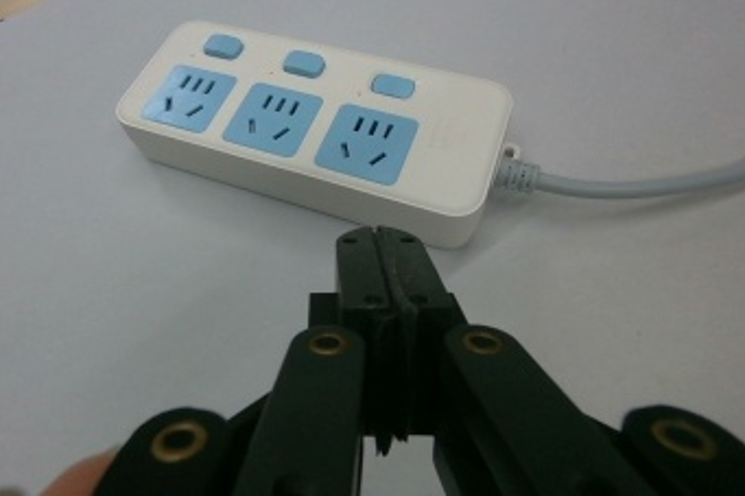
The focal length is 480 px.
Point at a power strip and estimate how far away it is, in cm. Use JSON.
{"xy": [355, 134], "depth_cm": 19.6}
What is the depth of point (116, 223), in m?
0.220
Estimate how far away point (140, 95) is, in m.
0.218
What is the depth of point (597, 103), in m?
0.232
